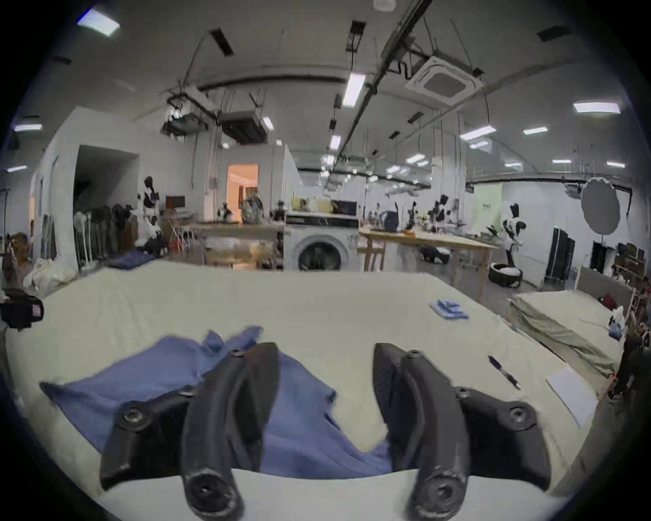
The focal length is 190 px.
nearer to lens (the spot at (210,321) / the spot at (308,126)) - the spot at (210,321)
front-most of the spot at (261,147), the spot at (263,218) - the spot at (263,218)
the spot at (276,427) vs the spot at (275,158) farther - the spot at (275,158)
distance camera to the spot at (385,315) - 0.60 meters
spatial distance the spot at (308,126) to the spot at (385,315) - 7.35 meters
